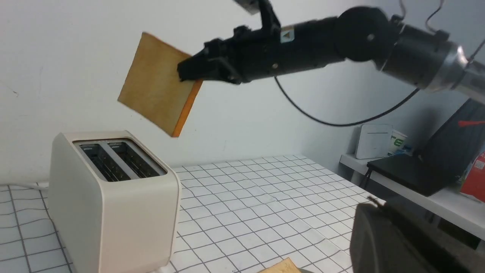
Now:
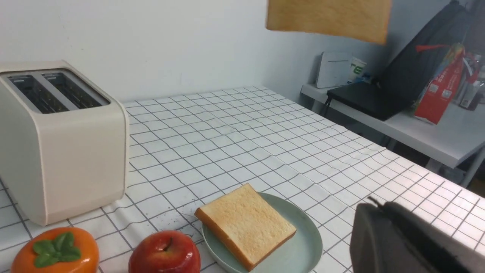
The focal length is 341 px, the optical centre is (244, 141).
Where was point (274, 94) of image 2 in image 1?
[313, 163]
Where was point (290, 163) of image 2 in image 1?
[331, 237]
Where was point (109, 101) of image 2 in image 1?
[166, 171]
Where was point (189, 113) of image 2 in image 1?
[231, 180]
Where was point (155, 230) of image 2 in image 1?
out of view
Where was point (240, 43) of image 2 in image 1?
[281, 114]
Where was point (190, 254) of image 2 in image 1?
out of view
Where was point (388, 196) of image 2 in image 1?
out of view
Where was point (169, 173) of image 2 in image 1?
[210, 241]
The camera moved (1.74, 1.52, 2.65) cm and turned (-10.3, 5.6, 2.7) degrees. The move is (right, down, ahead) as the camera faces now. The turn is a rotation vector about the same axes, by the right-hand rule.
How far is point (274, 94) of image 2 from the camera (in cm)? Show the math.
Match in image 1: (313, 163)
Lens distortion: small
With the camera's turn undone = (313, 163) rotated by (10.3, -5.6, -2.7) degrees = (279, 99)
Shift in x = 279 - 274 = 5 px, too small to triangulate
Depth by eye ~ 115.0 cm
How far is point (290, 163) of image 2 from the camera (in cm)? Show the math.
Match in image 1: (331, 237)
Lens distortion: small
With the camera's turn undone = (331, 237) rotated by (10.3, -5.6, -2.7) degrees = (297, 169)
Shift in x = 297 - 290 = 7 px, too small to triangulate
Depth by eye ~ 74.7 cm
